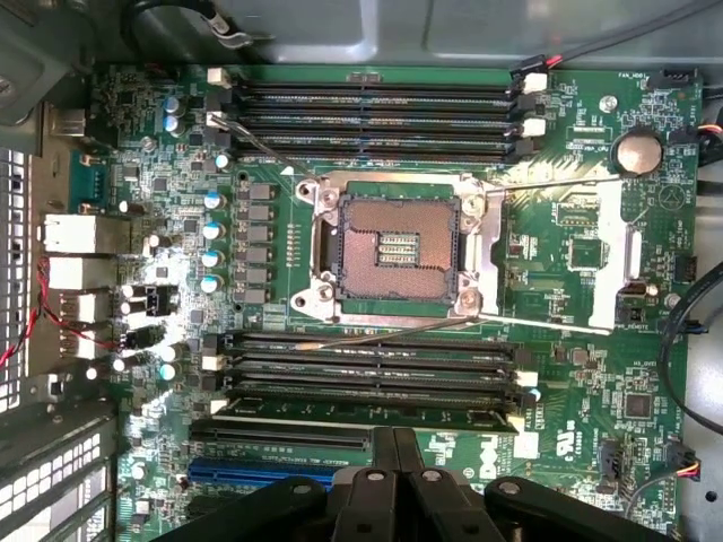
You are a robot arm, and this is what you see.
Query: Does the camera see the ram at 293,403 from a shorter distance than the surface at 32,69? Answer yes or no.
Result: No
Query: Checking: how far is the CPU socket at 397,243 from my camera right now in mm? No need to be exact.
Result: 221 mm
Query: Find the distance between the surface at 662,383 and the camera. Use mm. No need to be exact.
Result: 214 mm
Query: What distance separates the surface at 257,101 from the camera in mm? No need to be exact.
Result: 221 mm
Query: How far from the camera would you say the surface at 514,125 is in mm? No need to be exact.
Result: 209 mm
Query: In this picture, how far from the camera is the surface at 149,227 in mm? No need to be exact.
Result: 230 mm
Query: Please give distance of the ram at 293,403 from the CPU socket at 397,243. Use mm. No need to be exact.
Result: 94 mm
